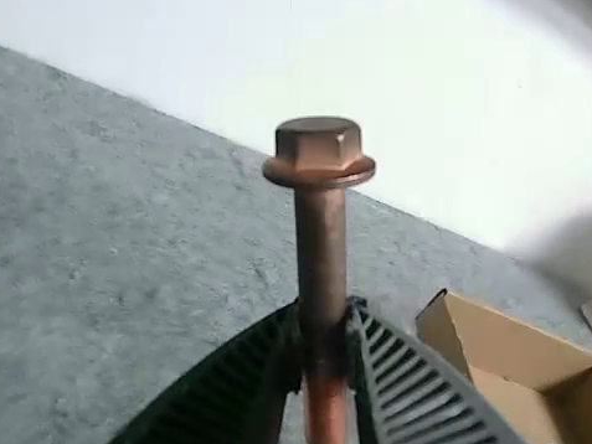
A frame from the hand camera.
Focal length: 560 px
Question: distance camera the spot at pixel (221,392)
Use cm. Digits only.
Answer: 10.1

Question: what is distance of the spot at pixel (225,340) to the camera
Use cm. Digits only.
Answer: 28.4

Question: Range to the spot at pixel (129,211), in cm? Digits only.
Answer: 32.6

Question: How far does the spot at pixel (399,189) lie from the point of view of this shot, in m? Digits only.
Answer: 0.517

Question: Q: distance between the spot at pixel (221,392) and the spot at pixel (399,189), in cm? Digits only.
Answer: 43.5

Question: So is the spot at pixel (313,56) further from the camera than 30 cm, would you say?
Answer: Yep.

